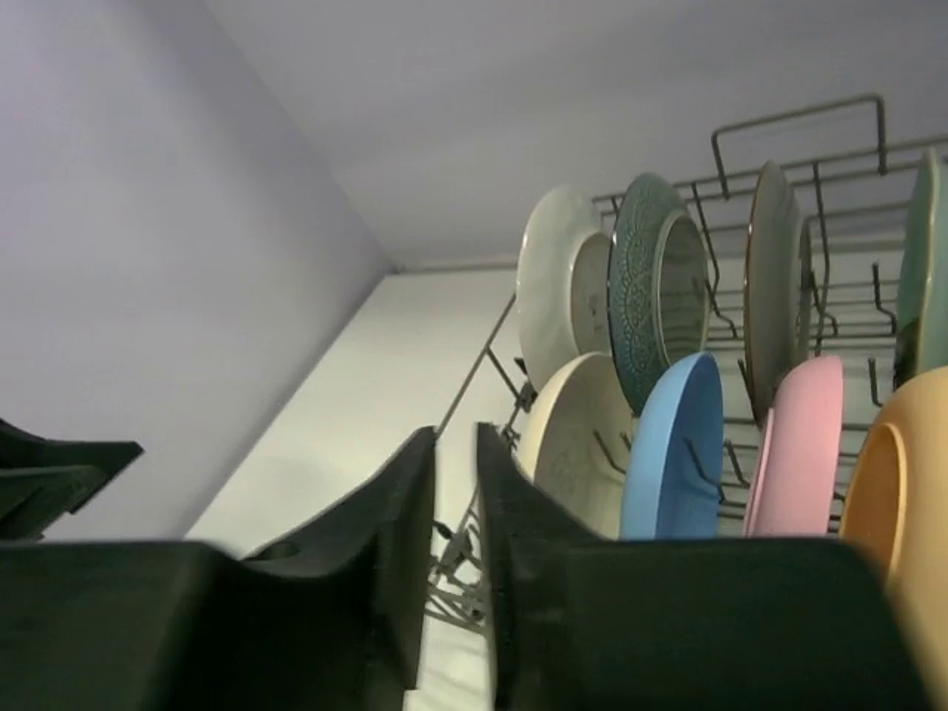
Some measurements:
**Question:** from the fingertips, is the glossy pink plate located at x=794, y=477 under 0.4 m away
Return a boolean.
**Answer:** True

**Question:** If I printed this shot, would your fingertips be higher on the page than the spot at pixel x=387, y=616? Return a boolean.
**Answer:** True.

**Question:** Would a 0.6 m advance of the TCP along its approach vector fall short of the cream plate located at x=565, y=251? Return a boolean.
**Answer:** False

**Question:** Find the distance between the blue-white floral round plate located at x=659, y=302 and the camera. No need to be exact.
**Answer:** 0.41 m.

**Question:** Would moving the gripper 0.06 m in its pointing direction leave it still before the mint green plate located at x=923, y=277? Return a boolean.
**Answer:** True

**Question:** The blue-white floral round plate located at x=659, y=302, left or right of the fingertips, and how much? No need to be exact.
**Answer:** Probably 0.13 m right.

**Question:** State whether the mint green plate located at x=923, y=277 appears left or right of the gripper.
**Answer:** It's right for the mint green plate located at x=923, y=277.

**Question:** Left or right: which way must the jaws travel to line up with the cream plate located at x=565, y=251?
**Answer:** right

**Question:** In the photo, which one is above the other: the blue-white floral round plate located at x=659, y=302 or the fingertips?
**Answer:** In the photo, the blue-white floral round plate located at x=659, y=302 is above the fingertips.

